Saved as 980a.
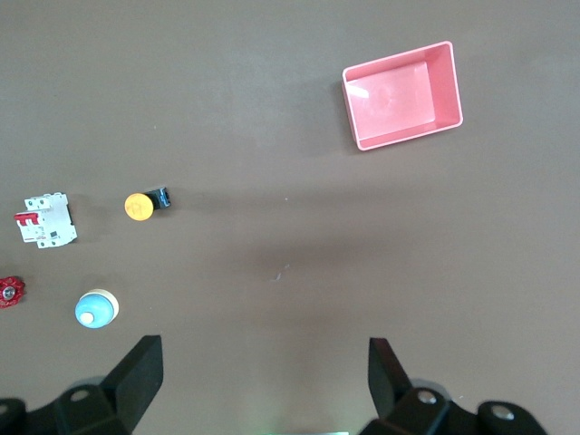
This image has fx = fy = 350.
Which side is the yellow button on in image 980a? Left.
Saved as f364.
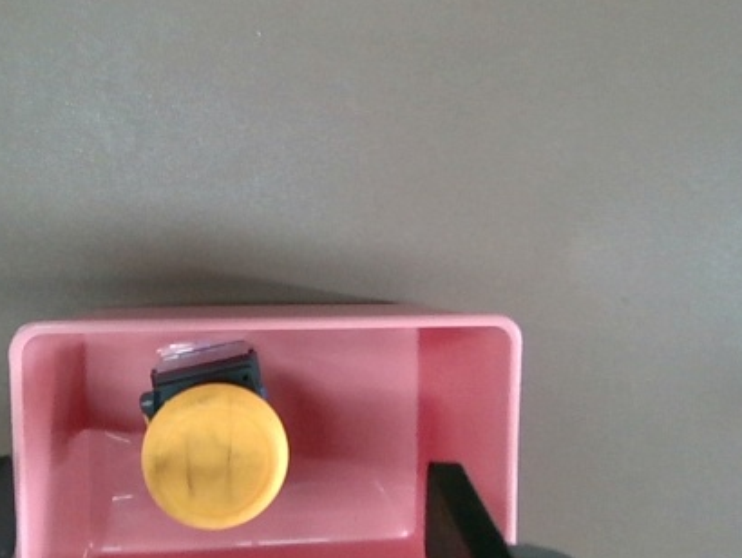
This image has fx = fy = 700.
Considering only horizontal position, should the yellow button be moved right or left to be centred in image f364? Right.
